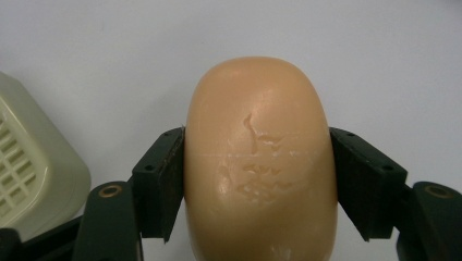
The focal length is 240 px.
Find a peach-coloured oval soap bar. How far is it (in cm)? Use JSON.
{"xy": [260, 190], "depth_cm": 7.3}
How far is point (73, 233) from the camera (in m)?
0.062
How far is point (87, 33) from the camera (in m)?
0.185
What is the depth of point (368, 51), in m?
0.177
